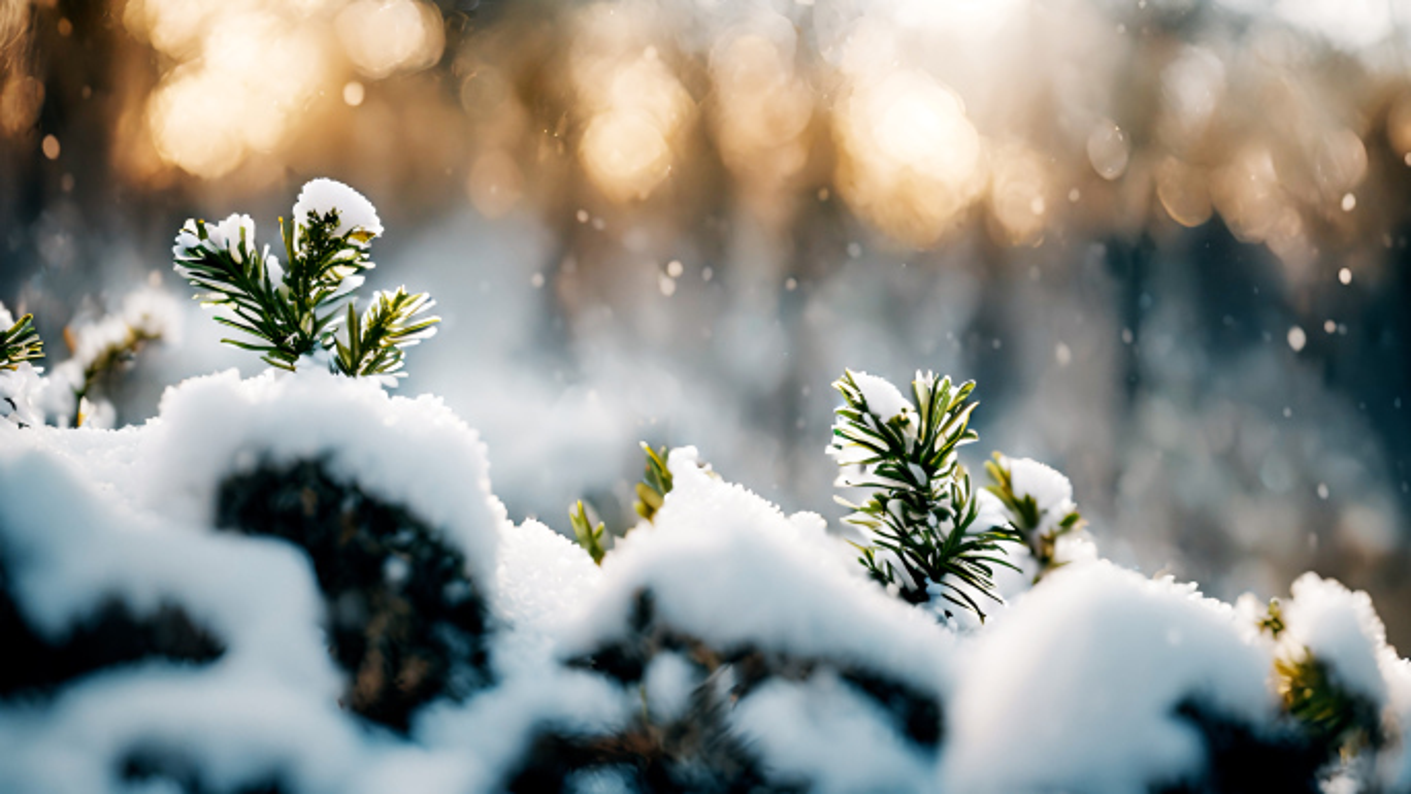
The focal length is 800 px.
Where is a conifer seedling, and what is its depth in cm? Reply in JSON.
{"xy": [916, 489], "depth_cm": 23.7}
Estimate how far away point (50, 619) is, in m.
0.172
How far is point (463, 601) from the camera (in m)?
0.199
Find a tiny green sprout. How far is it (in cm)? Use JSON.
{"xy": [304, 285], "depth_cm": 24.3}
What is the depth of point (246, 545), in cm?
19.0
